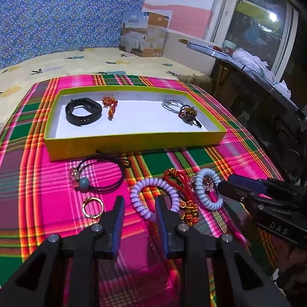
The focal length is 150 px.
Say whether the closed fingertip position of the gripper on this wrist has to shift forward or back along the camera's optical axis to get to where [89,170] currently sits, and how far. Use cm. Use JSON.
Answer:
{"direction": "forward", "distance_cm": 2.2}

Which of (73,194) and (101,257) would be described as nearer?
(101,257)

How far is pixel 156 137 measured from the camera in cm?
17.8

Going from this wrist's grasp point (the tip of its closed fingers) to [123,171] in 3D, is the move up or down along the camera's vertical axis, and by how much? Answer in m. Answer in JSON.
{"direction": "up", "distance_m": 0.023}

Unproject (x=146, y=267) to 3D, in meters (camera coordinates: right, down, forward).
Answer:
(-0.003, 0.098, 0.097)

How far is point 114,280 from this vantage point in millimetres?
82

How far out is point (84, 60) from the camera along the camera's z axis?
78.6 cm

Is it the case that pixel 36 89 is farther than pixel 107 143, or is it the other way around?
pixel 36 89

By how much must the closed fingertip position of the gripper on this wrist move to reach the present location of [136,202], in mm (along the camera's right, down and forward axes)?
(-3, 4, 6)

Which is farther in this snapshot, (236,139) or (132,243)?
(236,139)

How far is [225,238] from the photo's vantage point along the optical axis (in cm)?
6.6

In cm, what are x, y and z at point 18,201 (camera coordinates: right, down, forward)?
(-13.8, 4.8, 9.5)

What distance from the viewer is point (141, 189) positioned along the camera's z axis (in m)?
0.15

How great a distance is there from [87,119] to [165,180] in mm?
140

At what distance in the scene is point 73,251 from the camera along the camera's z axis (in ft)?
0.18

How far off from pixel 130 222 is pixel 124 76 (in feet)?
1.34

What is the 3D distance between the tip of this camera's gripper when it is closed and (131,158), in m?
0.06

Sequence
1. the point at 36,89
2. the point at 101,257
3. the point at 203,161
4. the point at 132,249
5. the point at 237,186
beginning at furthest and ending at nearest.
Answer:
the point at 36,89
the point at 203,161
the point at 237,186
the point at 132,249
the point at 101,257

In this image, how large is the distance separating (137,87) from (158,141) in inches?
6.00

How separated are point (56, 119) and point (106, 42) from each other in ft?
5.05

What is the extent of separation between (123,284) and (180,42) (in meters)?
1.68

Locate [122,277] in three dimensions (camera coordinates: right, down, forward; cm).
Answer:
(-2.2, 10.2, 8.5)

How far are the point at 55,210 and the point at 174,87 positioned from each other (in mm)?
440

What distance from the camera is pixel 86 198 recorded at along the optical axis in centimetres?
12.5

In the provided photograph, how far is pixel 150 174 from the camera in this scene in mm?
170

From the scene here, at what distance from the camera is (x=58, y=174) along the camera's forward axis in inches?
5.31

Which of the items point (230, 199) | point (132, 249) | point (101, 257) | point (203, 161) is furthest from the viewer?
point (203, 161)
